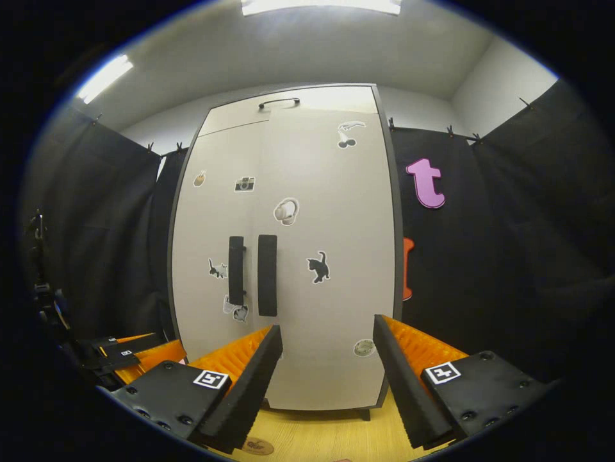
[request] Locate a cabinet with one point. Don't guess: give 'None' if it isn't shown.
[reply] (295, 256)
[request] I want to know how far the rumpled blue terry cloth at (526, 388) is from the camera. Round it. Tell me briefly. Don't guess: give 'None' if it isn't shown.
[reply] None
